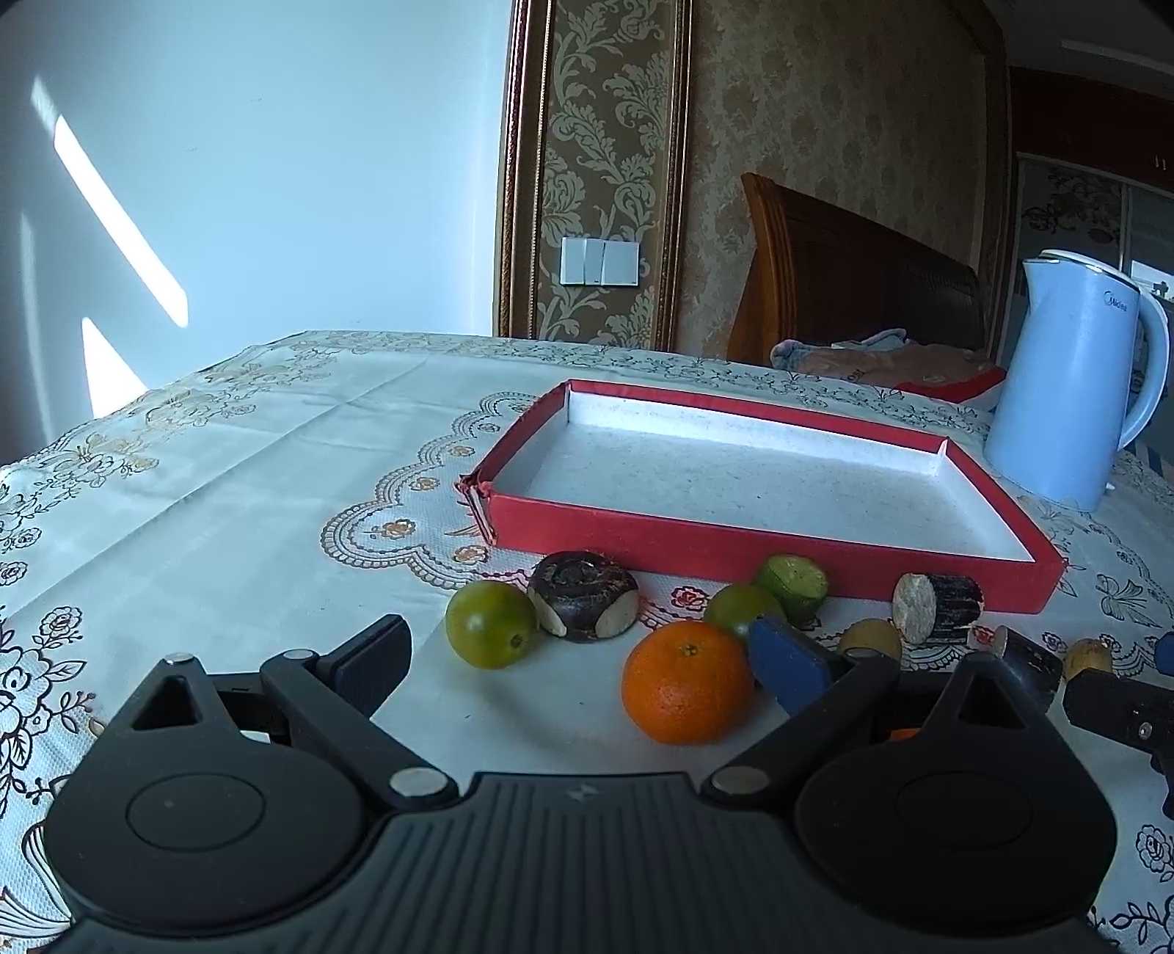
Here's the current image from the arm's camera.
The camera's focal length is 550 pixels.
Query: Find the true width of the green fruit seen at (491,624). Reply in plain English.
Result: I'd say 3.3cm.
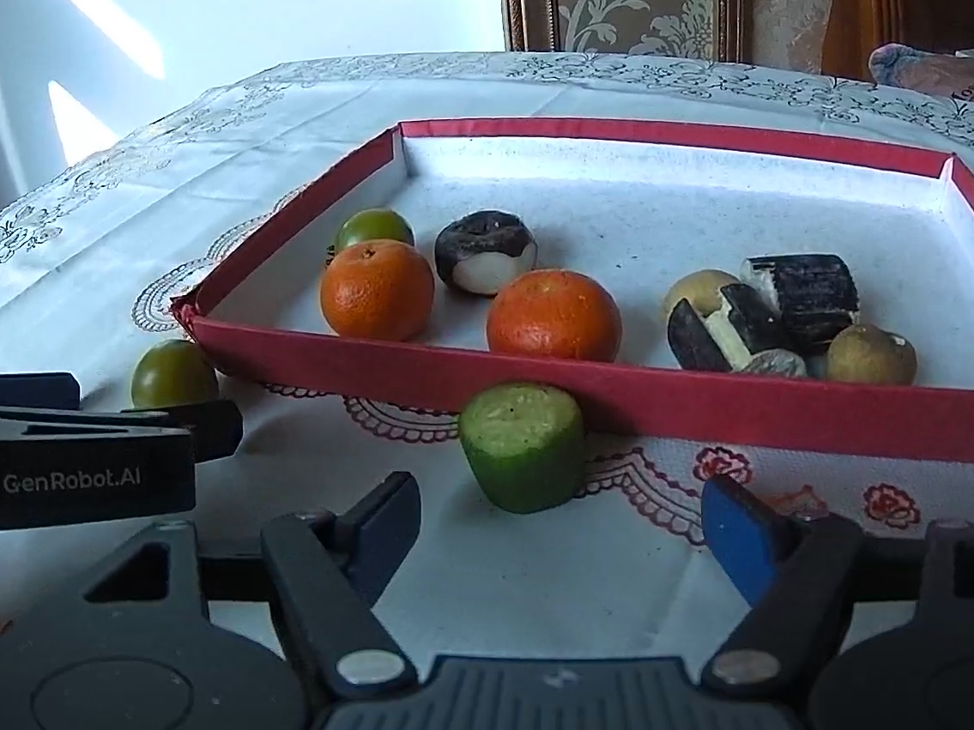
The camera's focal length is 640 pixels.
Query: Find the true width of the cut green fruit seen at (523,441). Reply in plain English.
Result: I'd say 3.1cm.
